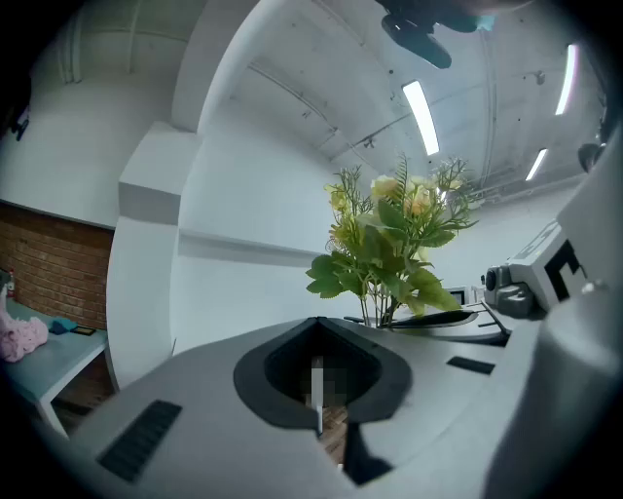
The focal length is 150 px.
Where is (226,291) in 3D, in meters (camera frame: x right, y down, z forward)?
(-0.483, 0.240, 0.732)

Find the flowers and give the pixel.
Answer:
(395, 244)

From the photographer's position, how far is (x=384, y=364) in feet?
0.17

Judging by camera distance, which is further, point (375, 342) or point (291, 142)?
point (291, 142)

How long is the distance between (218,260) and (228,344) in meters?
0.84

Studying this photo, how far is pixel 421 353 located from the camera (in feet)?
0.17

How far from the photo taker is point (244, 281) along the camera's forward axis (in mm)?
785

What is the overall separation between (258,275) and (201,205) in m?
0.49

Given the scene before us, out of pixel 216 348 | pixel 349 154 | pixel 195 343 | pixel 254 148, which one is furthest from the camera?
pixel 349 154

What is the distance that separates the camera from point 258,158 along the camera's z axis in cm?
81.2

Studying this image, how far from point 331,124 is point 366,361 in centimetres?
140.9

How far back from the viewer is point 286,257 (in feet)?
2.98

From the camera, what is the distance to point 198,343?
600mm

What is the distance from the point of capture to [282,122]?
3.044ft

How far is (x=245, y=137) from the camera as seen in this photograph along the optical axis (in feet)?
2.58

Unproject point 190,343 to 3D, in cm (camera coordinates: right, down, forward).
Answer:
(-67.4, 52.1, 58.2)

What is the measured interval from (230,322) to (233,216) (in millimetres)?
574

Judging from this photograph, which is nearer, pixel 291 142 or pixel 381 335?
pixel 381 335
